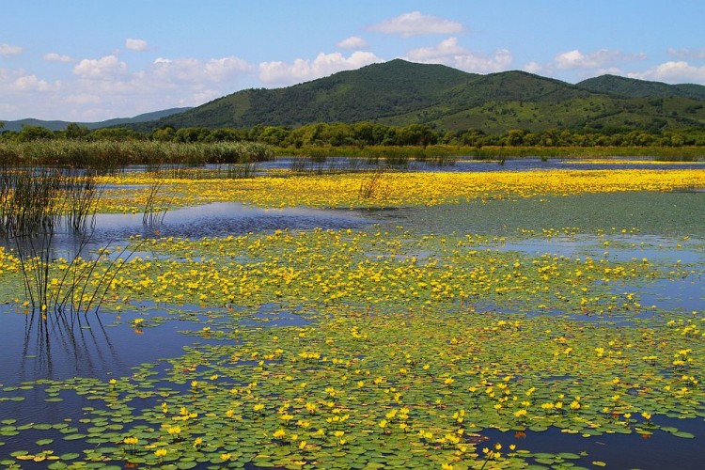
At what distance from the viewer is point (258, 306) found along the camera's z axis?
11984mm

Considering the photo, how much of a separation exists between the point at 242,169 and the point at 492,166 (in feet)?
84.5

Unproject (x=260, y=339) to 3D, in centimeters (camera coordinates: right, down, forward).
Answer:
(-131, 149, 995)

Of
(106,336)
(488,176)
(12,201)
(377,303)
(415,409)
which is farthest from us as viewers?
(488,176)

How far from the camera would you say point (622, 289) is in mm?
13297

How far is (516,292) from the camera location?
42.5 ft

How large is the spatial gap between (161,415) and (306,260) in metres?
8.90

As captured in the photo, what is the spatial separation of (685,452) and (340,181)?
111 feet

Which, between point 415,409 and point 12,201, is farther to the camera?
point 12,201

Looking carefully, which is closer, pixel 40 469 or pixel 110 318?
pixel 40 469

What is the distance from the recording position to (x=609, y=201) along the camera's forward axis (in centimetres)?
2973

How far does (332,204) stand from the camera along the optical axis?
29.0 m

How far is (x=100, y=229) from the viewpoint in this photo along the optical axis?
21.6 meters

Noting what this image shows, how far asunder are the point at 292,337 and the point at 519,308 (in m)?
4.12

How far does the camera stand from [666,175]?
4678 centimetres

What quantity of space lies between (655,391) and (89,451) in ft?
20.0

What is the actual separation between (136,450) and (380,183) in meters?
30.9

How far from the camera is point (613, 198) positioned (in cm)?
3100

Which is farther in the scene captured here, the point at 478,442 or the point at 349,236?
the point at 349,236

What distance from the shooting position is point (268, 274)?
14383mm

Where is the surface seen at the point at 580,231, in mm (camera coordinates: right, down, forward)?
(6786, -98, 20766)

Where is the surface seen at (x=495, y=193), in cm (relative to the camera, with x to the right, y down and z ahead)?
(688, -201, 3350)

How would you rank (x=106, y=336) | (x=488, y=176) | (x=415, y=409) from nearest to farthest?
(x=415, y=409)
(x=106, y=336)
(x=488, y=176)
